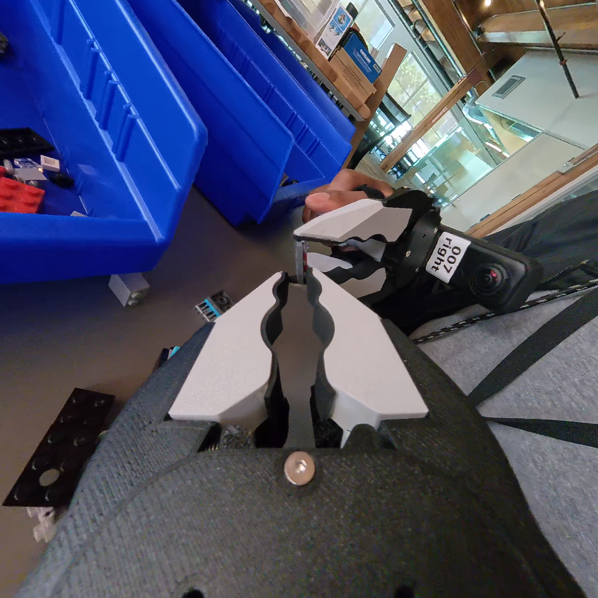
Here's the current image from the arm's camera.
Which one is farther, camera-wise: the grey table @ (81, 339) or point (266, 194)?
point (266, 194)
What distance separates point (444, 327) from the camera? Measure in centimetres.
26.6 centimetres
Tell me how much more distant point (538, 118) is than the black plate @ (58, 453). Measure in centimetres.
356.9 centimetres
